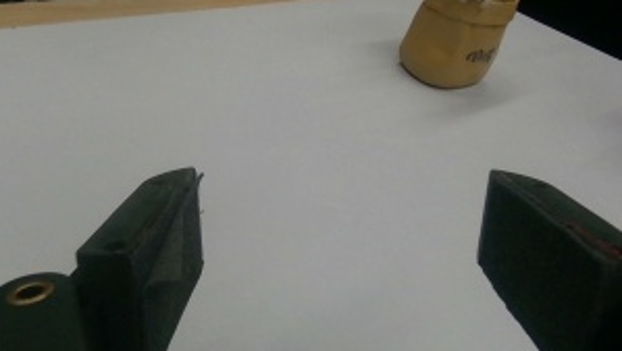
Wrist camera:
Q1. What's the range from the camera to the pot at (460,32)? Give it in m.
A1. 0.367 metres

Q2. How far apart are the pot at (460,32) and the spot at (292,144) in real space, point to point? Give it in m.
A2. 0.177 metres

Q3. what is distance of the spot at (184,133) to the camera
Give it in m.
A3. 0.286 metres

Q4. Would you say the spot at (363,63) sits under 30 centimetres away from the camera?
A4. no

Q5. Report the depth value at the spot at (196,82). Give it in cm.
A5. 33.7 centimetres

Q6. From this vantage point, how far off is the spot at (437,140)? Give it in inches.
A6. 13.3 inches

